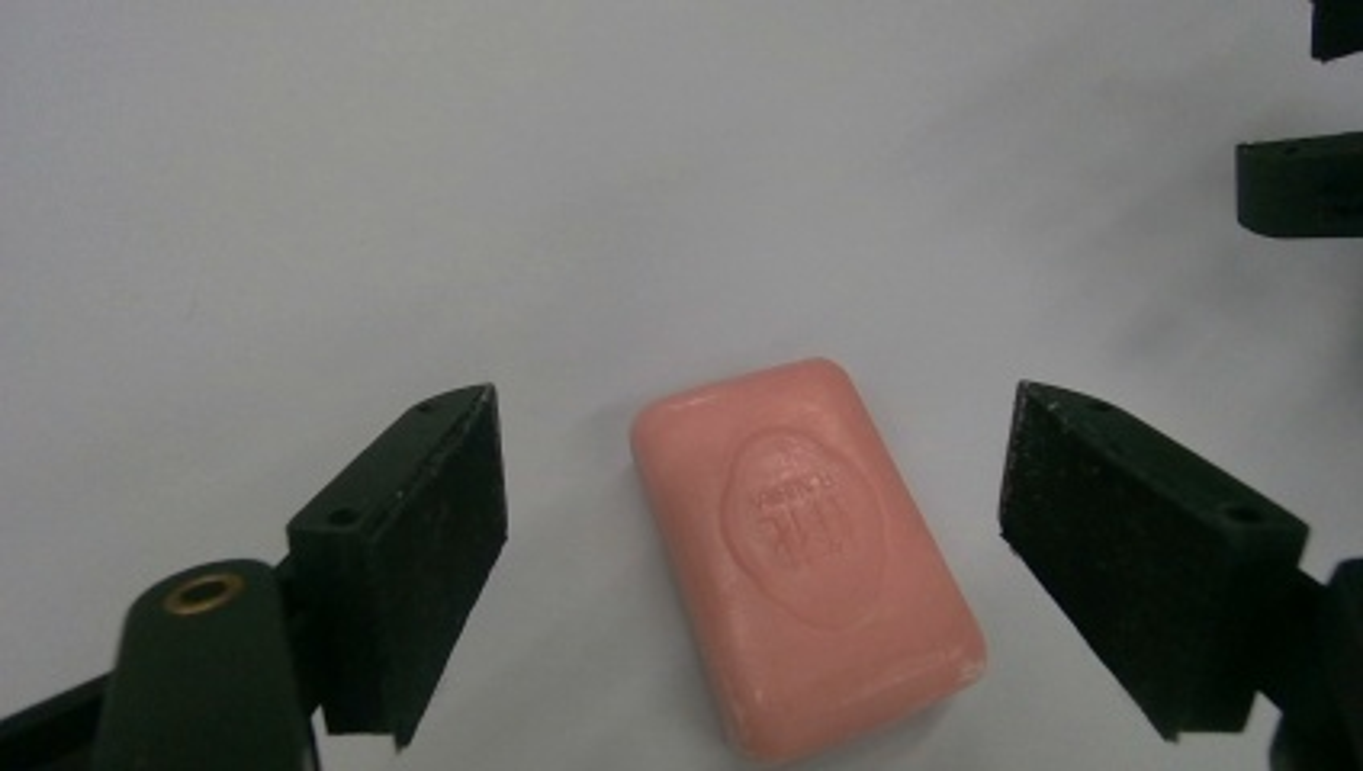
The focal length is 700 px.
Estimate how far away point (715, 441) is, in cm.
15.0
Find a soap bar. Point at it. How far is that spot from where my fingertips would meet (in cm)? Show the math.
Where the fingertips would meet: pixel (741, 432), depth ≈ 11.4 cm
Soap bar: pixel (834, 628), depth ≈ 13.2 cm
Ahead = object depth - fingertip depth = 13.2 - 11.4 = 1.8 cm
Right of the fingertips ≈ 1.9 cm
Down from the fingertips ≈ 3.8 cm
Total distance = √(ahead² + right² + down²) = √(1.8² + 1.9² + 3.8²) = 4.6 cm
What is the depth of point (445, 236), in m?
0.207
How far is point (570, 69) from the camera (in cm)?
24.6
